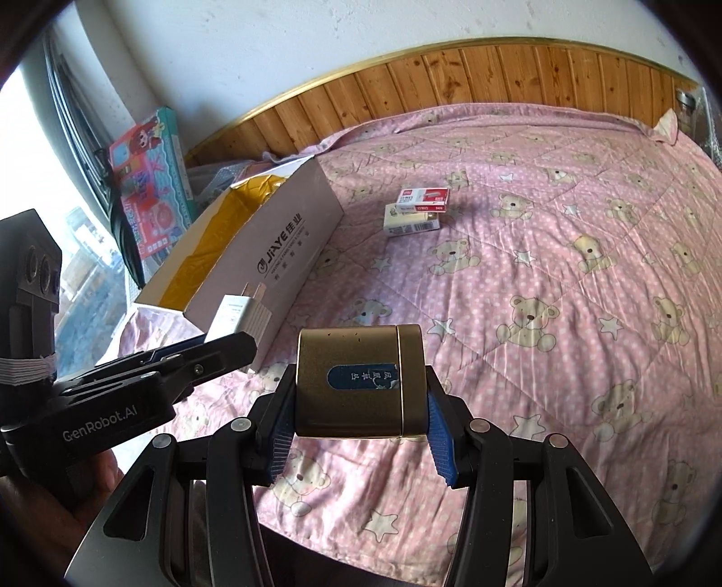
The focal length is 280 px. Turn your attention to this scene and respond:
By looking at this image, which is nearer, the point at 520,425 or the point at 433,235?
the point at 520,425

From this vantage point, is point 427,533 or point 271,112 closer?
point 427,533

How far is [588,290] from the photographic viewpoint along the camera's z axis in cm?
21.6

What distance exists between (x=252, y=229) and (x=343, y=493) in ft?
0.952

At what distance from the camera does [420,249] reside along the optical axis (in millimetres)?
346

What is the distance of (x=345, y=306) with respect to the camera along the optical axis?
0.333m

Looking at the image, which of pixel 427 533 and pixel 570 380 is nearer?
pixel 427 533

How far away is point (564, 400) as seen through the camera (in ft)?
0.559

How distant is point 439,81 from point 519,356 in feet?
2.154

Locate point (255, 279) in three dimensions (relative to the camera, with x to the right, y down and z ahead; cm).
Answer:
(-12.0, -2.4, 31.1)

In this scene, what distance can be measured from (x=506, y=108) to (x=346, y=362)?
28.53 inches

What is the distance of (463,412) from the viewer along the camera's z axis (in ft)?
0.277

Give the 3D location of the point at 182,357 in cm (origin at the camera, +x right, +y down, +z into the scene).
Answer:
(-8.2, 2.7, 11.0)

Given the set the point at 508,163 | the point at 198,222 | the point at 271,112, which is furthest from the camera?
the point at 271,112

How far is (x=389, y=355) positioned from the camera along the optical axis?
0.107 metres

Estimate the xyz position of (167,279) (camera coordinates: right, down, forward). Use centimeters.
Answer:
(-32.8, -3.5, 40.0)

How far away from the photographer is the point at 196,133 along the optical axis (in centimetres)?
79.8

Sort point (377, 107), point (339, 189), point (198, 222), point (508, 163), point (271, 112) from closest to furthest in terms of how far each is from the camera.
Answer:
point (508, 163) < point (198, 222) < point (339, 189) < point (377, 107) < point (271, 112)

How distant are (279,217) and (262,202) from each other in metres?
0.212

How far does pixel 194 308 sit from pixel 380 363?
0.710 feet

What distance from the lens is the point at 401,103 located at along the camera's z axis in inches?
23.11

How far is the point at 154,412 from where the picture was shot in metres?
0.074

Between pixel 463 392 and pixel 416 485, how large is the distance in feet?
0.286
